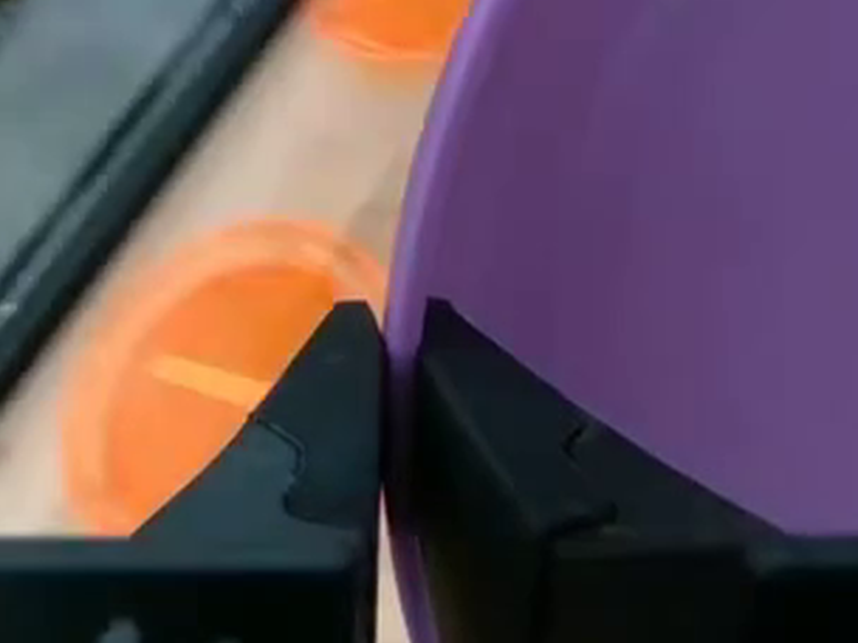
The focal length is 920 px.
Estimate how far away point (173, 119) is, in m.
0.494
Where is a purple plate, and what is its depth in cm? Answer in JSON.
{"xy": [800, 198], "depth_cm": 12.3}
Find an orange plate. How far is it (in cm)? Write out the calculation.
Position in the image: (196, 339)
Opposite edges: (67, 469), (327, 232)
Apparent size = sqrt((327 - 67)^2 + (469 - 232)^2) = 352 px
Actual size ≈ 15.7 cm
Depth = focal length * actual size / apparent size = 920 * 15.7 / 352 = 41.0 cm
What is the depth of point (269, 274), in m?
0.422
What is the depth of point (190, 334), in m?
0.420
